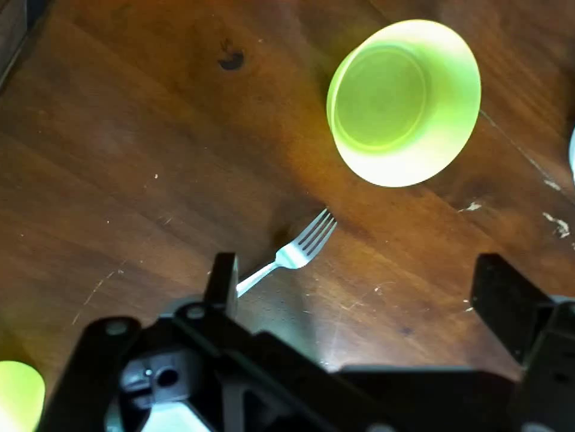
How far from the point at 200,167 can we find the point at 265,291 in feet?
0.440

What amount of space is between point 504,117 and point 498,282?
31.3 cm

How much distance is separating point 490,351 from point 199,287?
13.72 inches

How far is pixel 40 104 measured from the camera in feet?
1.016

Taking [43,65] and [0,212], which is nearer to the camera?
[43,65]

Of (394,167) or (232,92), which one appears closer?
(232,92)

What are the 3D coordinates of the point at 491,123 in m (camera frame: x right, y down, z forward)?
(0.185, -0.084, 0.406)

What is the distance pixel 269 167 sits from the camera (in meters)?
0.368

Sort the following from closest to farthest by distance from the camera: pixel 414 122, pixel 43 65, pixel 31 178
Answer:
pixel 43 65 → pixel 31 178 → pixel 414 122

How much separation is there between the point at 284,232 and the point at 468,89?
188 millimetres

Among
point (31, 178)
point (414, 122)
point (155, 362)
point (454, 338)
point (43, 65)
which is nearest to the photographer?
point (155, 362)

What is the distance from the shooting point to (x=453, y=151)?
353mm

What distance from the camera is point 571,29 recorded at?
1.288 ft

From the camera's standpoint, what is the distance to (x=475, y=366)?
1.702ft

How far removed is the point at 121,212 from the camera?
35.2 cm

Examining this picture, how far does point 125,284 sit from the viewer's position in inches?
14.75

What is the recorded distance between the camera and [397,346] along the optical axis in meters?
0.476

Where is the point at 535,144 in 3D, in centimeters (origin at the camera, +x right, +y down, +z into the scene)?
(23.6, -6.8, 42.7)

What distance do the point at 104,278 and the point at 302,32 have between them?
0.256m

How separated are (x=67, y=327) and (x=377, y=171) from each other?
296 millimetres

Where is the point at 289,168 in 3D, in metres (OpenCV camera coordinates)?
(0.002, -0.040, 0.373)

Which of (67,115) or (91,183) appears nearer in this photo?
(67,115)

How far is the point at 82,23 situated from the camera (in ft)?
0.978
